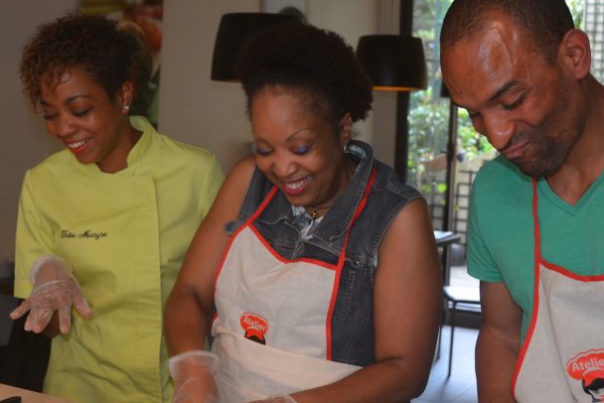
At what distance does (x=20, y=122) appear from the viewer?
4008 mm

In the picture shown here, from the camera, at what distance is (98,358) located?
7.03ft

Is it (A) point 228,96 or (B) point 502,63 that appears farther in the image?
(A) point 228,96

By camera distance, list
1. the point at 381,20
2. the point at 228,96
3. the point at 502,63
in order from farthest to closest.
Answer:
1. the point at 381,20
2. the point at 228,96
3. the point at 502,63

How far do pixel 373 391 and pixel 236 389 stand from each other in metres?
0.30

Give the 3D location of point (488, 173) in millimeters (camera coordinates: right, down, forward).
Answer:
(356, -54, 1699)

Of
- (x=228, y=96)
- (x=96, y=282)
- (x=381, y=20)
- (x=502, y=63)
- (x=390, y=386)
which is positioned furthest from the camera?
(x=381, y=20)

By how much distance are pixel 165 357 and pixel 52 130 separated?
0.61 meters

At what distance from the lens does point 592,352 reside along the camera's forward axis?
1473 mm

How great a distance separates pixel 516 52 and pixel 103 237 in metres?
1.16

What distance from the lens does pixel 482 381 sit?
67.5 inches

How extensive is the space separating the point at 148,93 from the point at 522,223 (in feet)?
11.3

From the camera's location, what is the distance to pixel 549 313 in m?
1.52

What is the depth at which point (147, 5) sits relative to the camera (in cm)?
470

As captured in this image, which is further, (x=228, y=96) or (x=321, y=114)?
(x=228, y=96)

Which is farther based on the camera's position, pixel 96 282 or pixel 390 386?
pixel 96 282

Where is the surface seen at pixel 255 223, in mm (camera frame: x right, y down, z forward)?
(-99, 48, 1880)

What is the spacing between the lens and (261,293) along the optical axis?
5.84 ft

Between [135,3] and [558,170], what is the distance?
11.5 feet

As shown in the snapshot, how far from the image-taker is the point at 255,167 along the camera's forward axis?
1948 mm

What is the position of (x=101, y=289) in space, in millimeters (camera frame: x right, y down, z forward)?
(-488, 214, 2130)

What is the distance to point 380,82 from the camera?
482 centimetres

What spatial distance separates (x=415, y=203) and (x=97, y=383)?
933 millimetres
